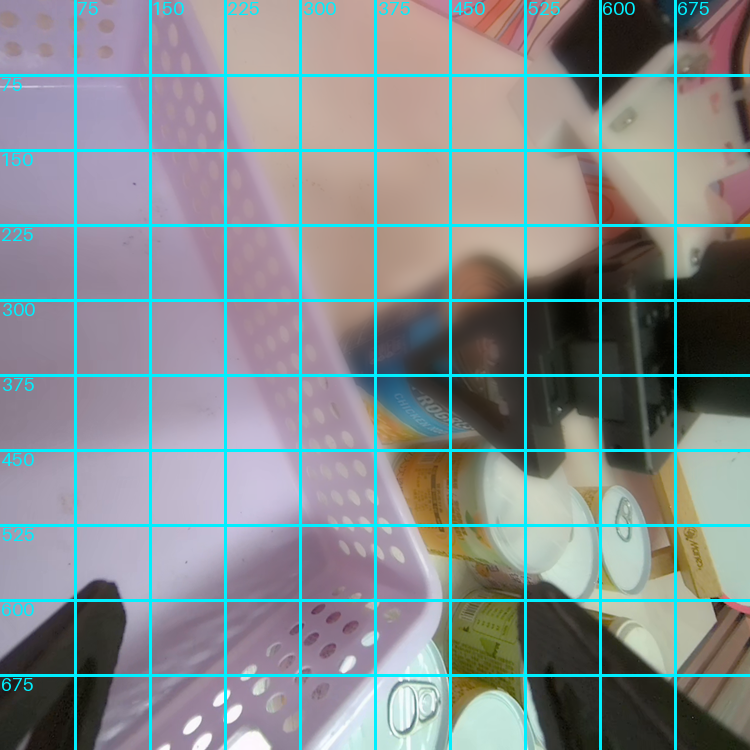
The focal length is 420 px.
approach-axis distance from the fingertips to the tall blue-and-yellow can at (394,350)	14 cm
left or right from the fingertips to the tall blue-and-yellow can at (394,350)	Right
